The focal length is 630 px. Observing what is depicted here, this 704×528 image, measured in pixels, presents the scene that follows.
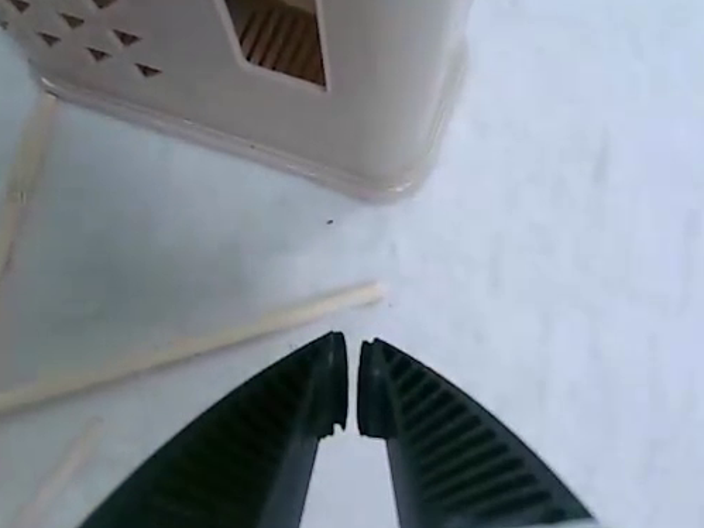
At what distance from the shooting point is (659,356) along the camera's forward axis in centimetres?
19.4

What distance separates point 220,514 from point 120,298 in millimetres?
136

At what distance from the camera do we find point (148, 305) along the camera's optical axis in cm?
20.7

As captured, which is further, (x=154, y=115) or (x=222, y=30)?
(x=154, y=115)

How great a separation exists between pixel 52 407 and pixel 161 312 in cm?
4.2

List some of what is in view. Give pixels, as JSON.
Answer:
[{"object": "basket", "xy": [251, 37]}]

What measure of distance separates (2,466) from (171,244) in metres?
0.082

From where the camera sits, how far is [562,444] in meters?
0.188

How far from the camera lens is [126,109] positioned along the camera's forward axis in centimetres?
22.1

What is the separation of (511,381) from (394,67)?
10.2 cm

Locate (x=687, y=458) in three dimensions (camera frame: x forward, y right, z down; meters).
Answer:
(0.185, 0.101, 0.058)

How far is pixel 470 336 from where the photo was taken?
19.9cm

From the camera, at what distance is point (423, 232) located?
0.210 meters

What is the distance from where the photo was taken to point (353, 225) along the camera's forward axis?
21.2 cm

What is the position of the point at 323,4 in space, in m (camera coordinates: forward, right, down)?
(0.132, -0.006, -0.053)

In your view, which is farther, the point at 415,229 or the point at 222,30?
the point at 415,229

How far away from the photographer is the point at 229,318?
0.670ft
